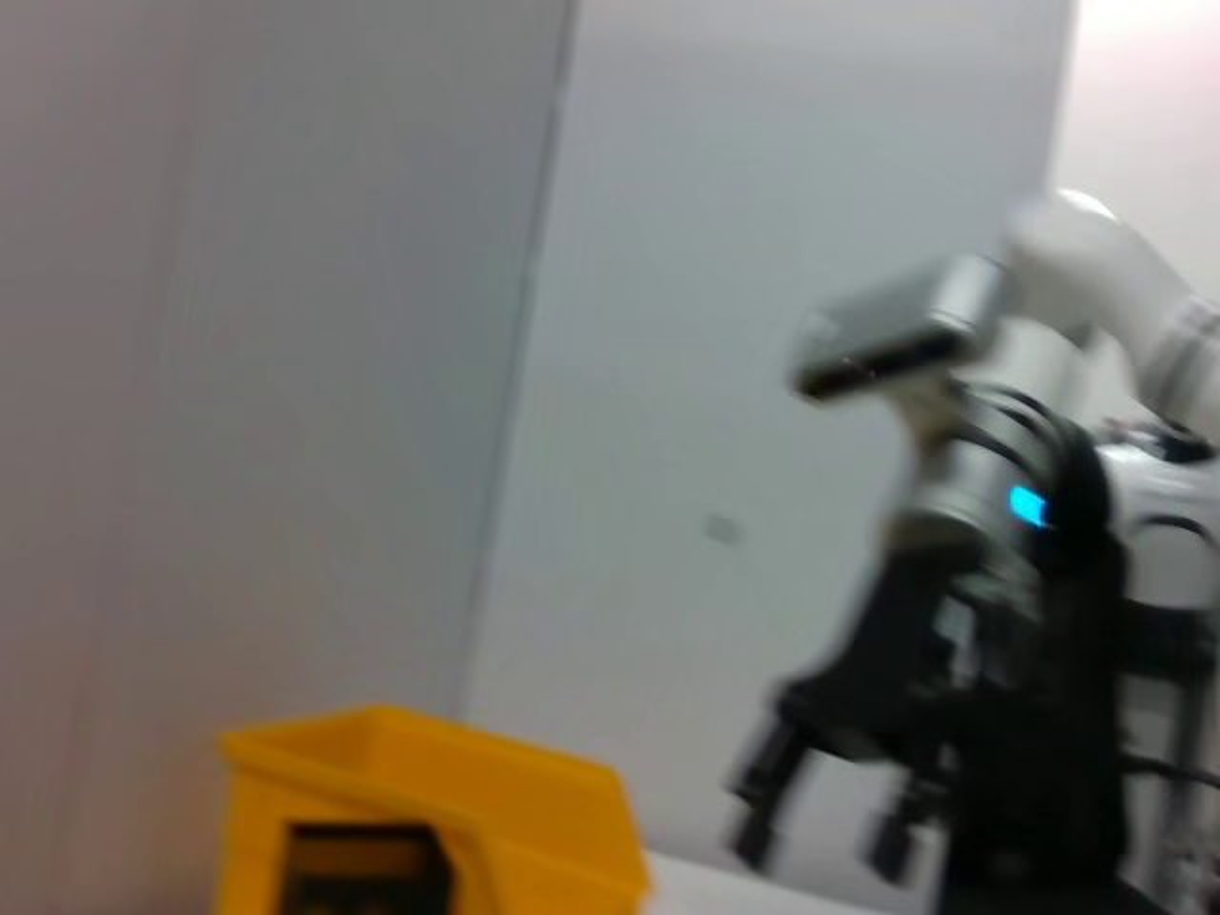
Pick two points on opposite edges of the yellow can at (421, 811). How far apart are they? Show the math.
Actual size ≈ 22.6 cm
Opposite edges: (225, 811), (630, 811)
Size in pixels = 630 - 225 = 405 px
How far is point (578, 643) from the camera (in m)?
0.966
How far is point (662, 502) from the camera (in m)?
0.950
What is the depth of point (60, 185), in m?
0.545
